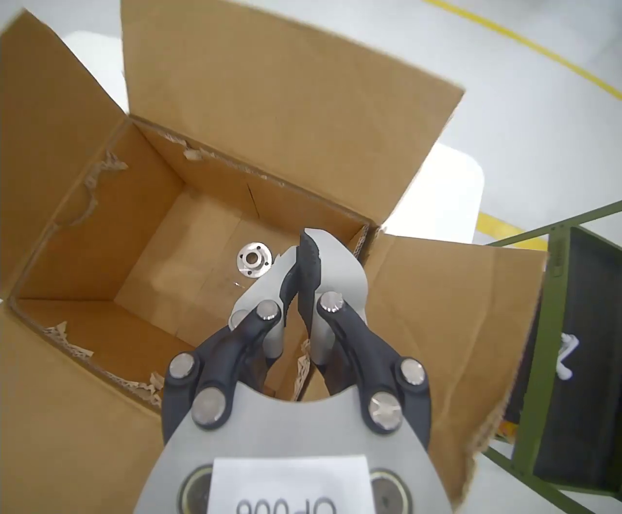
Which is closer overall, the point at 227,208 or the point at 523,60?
the point at 227,208

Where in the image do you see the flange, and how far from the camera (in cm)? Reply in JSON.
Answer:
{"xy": [252, 259], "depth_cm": 37.7}

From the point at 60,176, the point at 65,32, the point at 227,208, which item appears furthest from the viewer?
the point at 65,32

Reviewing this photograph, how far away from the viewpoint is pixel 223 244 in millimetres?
382

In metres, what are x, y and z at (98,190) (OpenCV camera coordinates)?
(-0.231, -0.068, 0.254)

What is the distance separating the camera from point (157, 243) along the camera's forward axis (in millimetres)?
375

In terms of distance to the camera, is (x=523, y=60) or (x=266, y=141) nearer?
(x=266, y=141)

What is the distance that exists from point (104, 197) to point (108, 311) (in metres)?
0.156

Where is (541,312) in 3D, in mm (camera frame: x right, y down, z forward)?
(638, 165, 571)

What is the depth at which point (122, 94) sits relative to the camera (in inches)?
17.20

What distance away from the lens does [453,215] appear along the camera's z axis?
15.94 inches

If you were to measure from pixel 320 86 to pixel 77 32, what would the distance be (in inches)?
28.29

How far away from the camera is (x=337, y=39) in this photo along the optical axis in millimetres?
155

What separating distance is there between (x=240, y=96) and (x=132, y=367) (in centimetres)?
27.5

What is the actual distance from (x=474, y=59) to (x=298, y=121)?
6.068 feet

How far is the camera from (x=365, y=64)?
0.159 m

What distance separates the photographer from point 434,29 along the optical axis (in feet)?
4.337

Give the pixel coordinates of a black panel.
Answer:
(591, 396)

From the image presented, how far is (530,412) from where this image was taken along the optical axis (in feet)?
1.646
